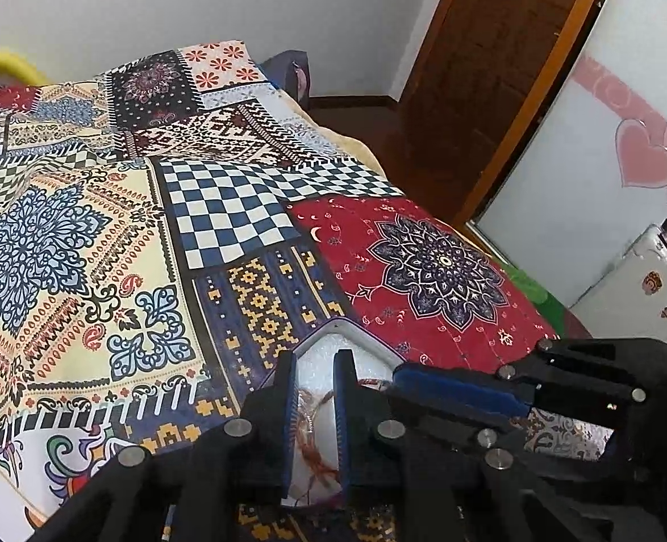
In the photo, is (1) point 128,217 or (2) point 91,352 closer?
(2) point 91,352

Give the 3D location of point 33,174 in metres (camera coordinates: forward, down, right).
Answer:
(0.219, -0.088, -0.268)

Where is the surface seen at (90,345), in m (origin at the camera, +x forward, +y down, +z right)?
(0.160, 0.042, -0.138)

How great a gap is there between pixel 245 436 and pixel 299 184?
0.886 ft

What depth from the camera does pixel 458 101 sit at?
1.64m

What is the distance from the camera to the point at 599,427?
0.18 m

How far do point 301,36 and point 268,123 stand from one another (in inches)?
47.01

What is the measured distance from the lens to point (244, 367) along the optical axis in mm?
185

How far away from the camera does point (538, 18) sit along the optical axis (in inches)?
43.03

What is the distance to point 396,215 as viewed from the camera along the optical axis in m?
0.30

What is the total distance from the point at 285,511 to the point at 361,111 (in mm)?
2089

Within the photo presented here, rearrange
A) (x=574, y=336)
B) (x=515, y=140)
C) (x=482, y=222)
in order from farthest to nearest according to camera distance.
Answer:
(x=482, y=222), (x=515, y=140), (x=574, y=336)

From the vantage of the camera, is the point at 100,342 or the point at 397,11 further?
the point at 397,11

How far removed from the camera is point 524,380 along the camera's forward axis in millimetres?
122

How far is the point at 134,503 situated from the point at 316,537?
0.396 feet

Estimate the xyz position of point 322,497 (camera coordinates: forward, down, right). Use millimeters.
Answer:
(123, 94, -3)

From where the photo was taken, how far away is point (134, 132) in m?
0.42

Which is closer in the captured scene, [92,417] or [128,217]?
[92,417]

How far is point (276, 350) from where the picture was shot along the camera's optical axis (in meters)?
0.20

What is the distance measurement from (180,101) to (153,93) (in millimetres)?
59

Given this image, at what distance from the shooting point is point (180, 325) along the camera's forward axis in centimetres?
19.1

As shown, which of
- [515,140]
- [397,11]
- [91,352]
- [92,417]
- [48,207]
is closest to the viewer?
[92,417]

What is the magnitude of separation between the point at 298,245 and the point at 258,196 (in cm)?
6.3
